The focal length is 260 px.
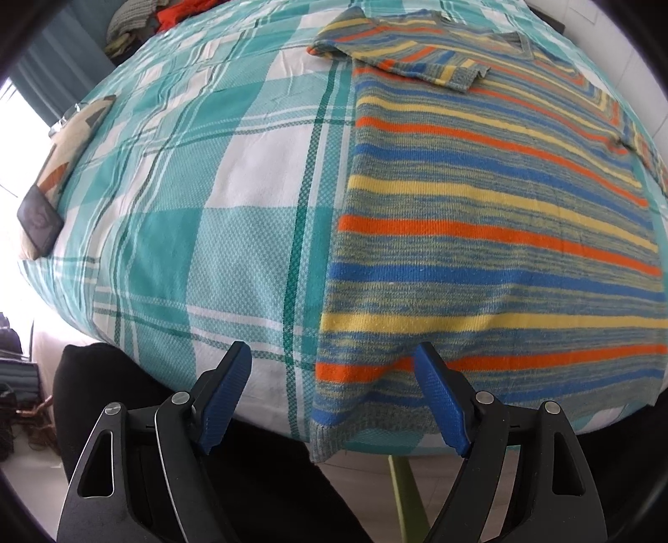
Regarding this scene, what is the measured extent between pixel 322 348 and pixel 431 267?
0.073m

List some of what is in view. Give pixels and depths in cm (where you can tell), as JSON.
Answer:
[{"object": "teal plaid bed cover", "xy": [200, 234], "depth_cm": 16.8}, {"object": "striped knit sweater", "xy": [479, 234], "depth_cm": 13.0}, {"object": "patterned cushion", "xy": [62, 167]}]

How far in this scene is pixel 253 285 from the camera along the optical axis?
0.156 m

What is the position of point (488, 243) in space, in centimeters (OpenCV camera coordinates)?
(9.1, -1.9, 12.8)

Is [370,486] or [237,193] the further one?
[370,486]

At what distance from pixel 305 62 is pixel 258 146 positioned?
5.65 inches

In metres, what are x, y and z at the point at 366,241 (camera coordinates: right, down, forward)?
(0.020, -0.020, 0.142)

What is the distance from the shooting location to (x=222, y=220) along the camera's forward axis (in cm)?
16.6

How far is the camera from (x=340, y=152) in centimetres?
16.6

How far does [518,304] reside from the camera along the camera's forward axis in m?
0.118

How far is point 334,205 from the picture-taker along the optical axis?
156mm

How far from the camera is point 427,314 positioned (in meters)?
0.125

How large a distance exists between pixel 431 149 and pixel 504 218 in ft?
0.220

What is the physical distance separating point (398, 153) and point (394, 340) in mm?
119

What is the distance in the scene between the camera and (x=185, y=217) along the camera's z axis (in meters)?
0.174

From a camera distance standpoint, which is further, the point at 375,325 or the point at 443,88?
the point at 443,88

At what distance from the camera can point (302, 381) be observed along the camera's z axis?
0.498 feet

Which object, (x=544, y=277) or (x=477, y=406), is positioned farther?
(x=544, y=277)
